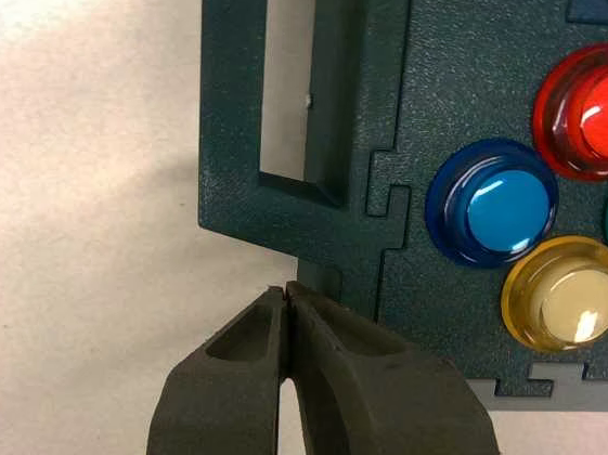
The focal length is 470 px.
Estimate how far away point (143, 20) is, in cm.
18.4
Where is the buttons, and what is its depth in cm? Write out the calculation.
Position in the image: (506, 208)
Endpoints: (437, 249), (541, 158)
Size in the image = sqrt((541 - 437)^2 + (249 - 158)^2) = 138 px
Real size: about 3.2 cm
Depth = focal length * real size / size in the image = 470 * 3.2 / 138 = 10.9 cm
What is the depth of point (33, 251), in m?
0.20
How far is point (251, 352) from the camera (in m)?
0.09
